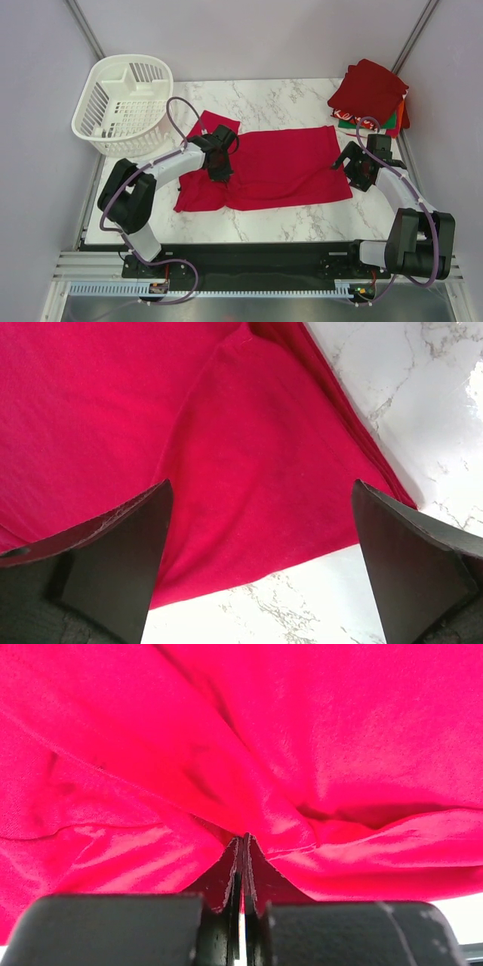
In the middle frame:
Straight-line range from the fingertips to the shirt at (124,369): 136mm.
